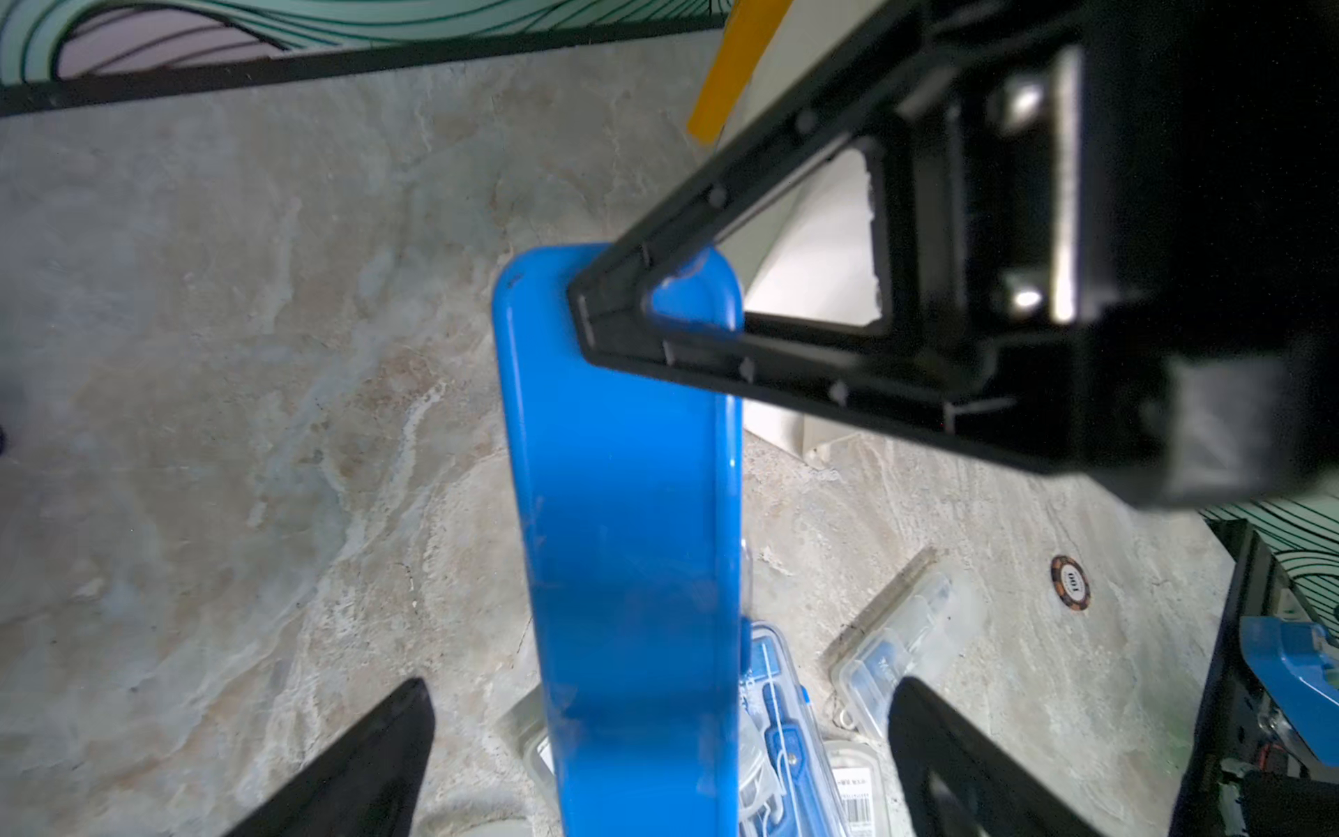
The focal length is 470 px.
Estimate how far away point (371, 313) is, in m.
0.253
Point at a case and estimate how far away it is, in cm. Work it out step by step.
Location: (623, 508)
Opposite edges: (525, 556), (742, 529)
Size in pixels = √((742 - 525)² + (556 - 529)²) = 219 px
Actual size ≈ 5.0 cm
Distance = focal length · actual size / size in pixels = 470 · 5.0 / 219 = 10.7 cm
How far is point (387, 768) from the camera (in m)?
0.079
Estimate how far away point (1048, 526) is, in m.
0.397
